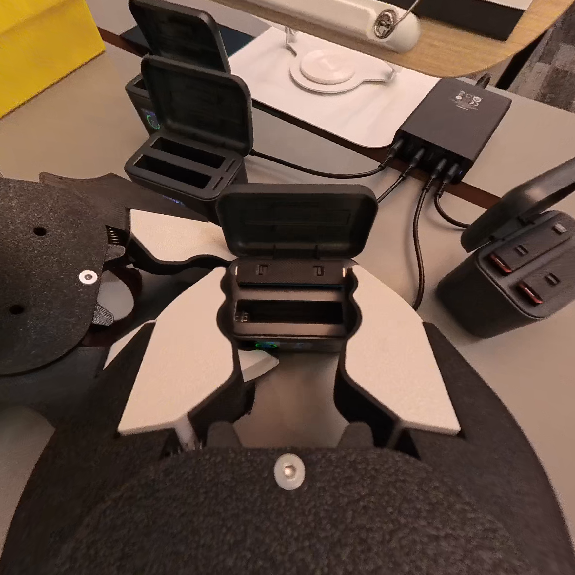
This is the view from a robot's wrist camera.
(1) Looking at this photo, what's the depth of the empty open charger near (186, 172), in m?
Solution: About 0.184m.
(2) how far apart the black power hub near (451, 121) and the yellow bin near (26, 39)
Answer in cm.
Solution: About 41.8cm.
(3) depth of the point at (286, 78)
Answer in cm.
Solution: About 29.8cm.
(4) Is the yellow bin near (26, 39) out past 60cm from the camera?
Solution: No.
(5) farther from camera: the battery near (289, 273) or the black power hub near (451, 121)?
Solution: The black power hub.
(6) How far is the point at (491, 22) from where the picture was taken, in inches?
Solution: About 5.3in.
